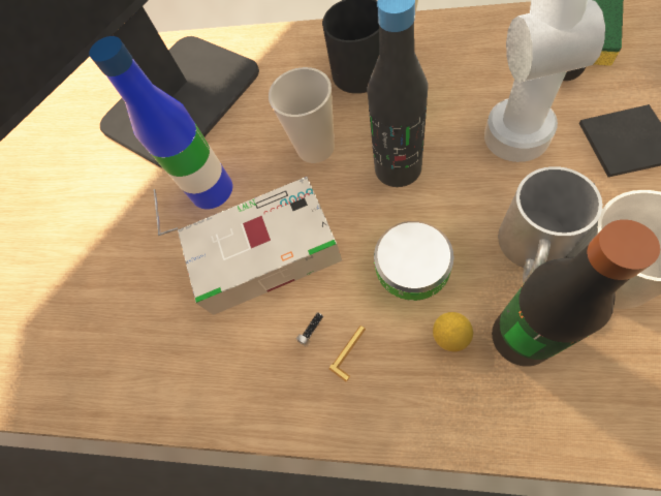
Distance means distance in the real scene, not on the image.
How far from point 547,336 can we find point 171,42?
71.1 cm

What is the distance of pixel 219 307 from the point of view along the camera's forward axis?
492 millimetres

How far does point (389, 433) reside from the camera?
425 mm

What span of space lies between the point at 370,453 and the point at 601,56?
0.563 metres

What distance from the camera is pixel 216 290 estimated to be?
46.2cm

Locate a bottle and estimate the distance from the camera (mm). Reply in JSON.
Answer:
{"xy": [397, 97], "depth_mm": 404}

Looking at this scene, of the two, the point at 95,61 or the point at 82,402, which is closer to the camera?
the point at 95,61

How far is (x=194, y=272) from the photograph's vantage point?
1.559 ft

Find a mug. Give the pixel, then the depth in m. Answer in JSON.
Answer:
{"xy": [352, 54], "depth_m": 0.549}

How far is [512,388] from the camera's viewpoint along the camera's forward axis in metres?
0.425

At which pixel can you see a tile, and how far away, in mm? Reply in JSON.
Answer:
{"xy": [625, 140], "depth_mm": 511}

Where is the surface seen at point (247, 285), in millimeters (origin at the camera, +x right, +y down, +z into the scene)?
(-91, 41, 471)

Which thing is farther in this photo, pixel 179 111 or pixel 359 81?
pixel 359 81

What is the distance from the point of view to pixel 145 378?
48.6 centimetres

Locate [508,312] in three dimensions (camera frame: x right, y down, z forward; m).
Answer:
(0.157, 0.057, 0.379)

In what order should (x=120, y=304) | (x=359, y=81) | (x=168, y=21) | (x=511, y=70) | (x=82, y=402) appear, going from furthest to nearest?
(x=168, y=21) → (x=359, y=81) → (x=120, y=304) → (x=82, y=402) → (x=511, y=70)

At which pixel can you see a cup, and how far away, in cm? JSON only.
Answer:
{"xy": [303, 98], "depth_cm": 54.0}

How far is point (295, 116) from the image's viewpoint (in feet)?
1.560

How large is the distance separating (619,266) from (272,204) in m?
0.352

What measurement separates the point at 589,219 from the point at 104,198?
599 mm

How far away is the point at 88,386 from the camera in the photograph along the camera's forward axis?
49.2 centimetres
